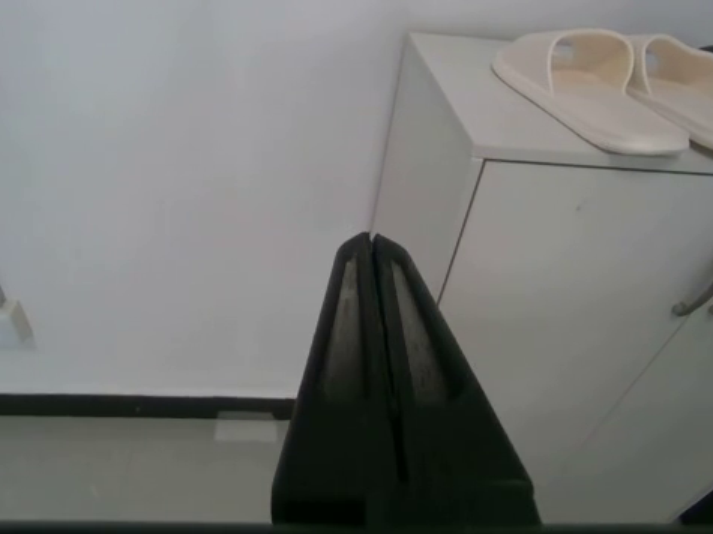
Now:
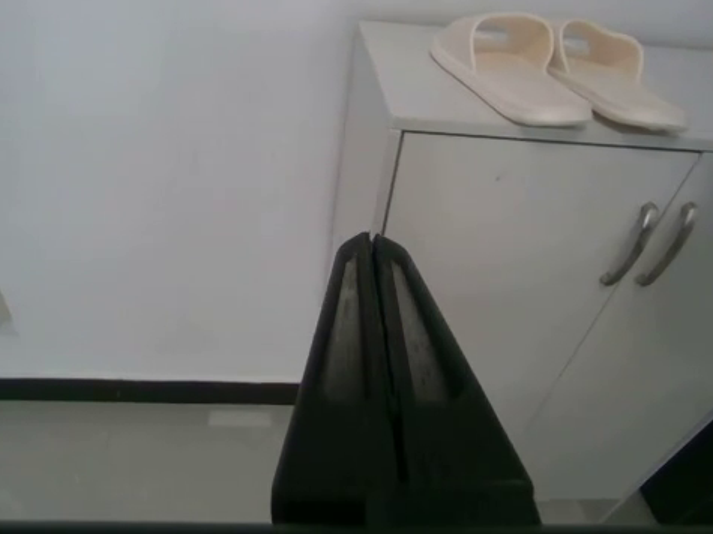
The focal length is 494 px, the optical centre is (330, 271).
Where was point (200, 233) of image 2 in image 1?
[231, 249]
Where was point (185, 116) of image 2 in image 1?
[220, 129]
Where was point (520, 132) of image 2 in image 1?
[608, 160]
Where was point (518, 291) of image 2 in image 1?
[585, 322]
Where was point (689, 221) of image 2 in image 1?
out of view
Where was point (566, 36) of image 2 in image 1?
[646, 54]
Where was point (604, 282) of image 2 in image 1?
[676, 312]
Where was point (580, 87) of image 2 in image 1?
[668, 111]
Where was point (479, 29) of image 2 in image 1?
[555, 47]
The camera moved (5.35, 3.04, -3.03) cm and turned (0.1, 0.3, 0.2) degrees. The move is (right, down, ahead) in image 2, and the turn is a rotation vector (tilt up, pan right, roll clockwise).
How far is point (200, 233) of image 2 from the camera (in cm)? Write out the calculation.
Same point in image 1: (231, 249)
Lens distortion: small
Without the rotation = (231, 249) rotated by (-0.1, -0.3, -0.2) degrees = (228, 250)
Shift in x = 228 - 200 = 28 px
Pixels from centre = 228 - 330 = -102 px
Depth = (focal length * move right - pixels from centre * move ahead) / shift = (494 * 5.35 - (-102) * (-3.03)) / 28 = (2642.9 - 309.06) / 28 = 2333.84 / 28 = 83.4 cm
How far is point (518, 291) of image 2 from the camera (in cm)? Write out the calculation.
Same point in image 1: (585, 322)
Lens distortion: small
Without the rotation = (585, 322) rotated by (-0.1, -0.3, -0.2) degrees = (582, 322)
Shift in x = 582 - 518 = 64 px
Pixels from centre = 582 - 330 = 252 px
Depth = (focal length * move right - pixels from centre * move ahead) / shift = (494 * 5.35 - 252 * (-3.03)) / 64 = (2642.9 - (-763.56)) / 64 = 3406.46 / 64 = 53.2 cm
